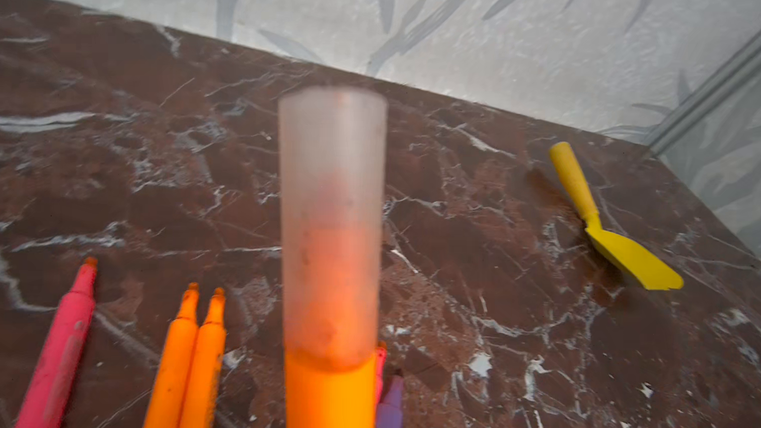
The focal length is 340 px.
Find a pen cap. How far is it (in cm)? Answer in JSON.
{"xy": [331, 120], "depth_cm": 4.3}
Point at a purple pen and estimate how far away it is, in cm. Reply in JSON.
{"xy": [389, 409], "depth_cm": 19.2}
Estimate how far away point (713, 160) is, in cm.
60.0
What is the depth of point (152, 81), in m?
0.318
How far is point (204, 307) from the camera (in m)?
0.207
